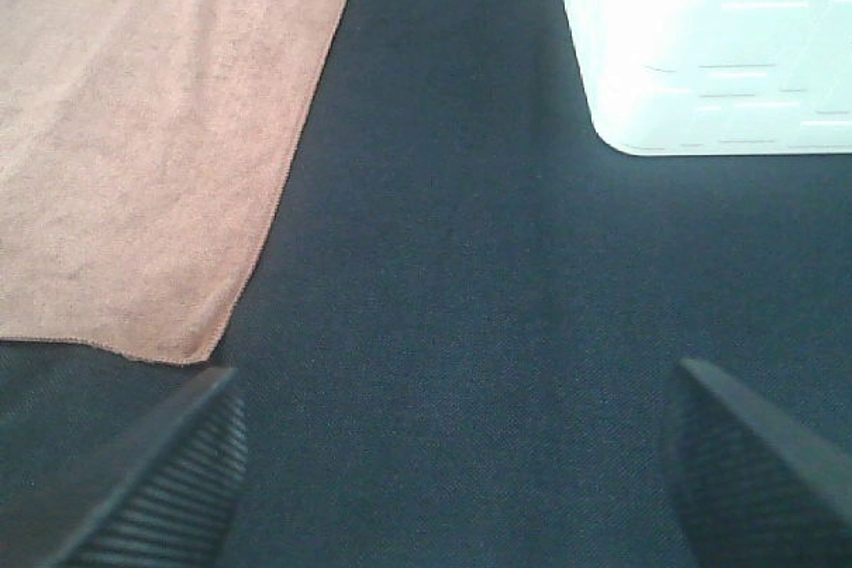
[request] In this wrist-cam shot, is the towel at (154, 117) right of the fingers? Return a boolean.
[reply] false
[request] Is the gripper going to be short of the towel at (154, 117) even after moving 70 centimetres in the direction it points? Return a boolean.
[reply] false
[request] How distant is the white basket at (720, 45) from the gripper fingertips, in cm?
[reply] The gap is 33.5 centimetres.
